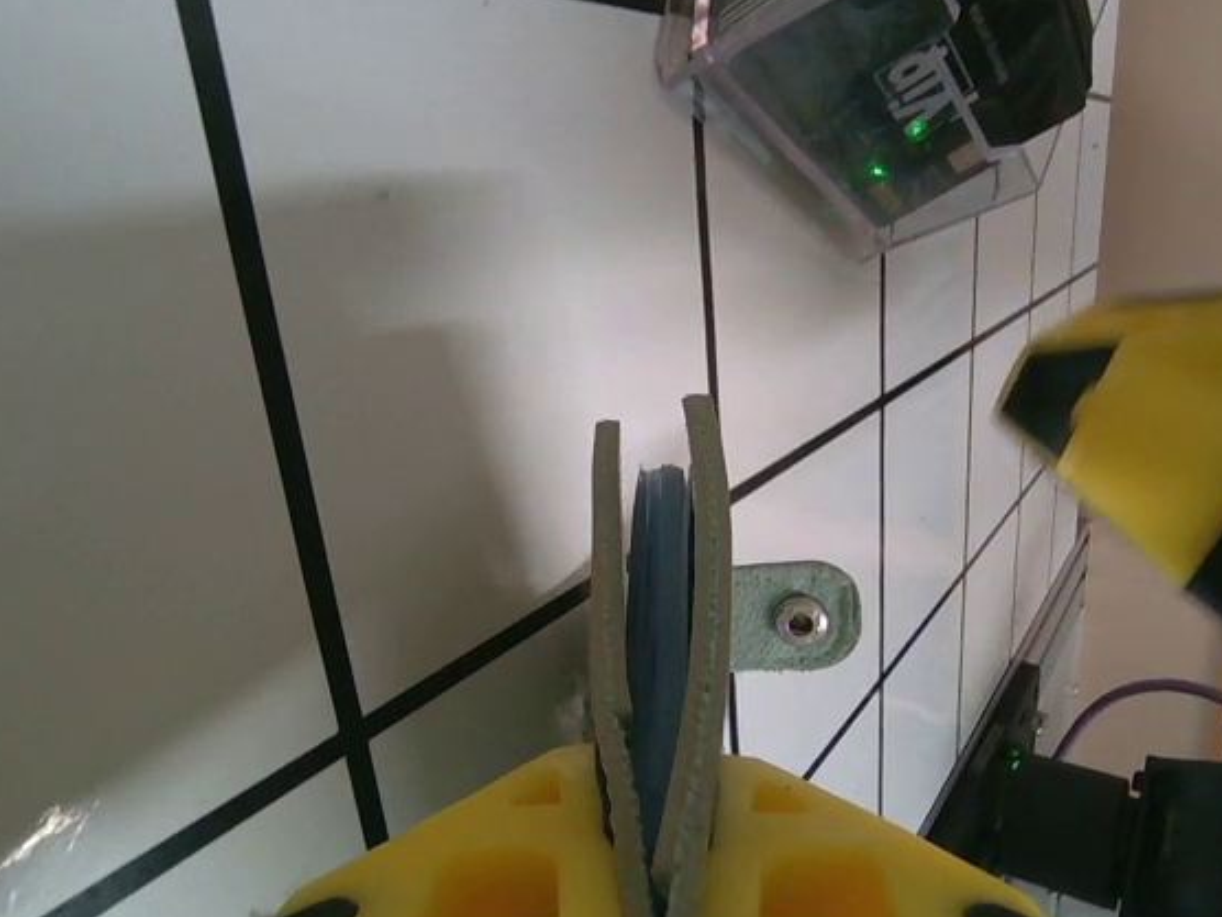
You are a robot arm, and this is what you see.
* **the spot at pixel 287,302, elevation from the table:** 0.0 centimetres
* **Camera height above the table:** 9.7 centimetres
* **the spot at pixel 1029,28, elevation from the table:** 5.2 centimetres
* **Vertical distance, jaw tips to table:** 4.9 centimetres
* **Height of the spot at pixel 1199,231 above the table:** 5.3 centimetres
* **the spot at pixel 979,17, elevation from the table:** 4.6 centimetres
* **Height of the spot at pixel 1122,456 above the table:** 7.8 centimetres
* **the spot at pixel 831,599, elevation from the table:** 3.9 centimetres
